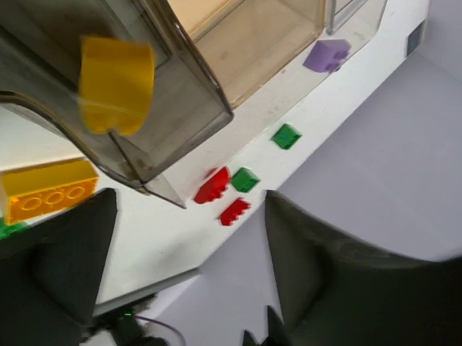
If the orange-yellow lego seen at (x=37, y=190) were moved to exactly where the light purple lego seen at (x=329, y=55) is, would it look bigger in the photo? No.
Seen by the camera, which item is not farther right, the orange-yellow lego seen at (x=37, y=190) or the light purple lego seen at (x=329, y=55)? The orange-yellow lego.
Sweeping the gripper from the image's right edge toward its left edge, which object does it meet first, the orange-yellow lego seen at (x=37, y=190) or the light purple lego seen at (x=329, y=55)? The light purple lego.
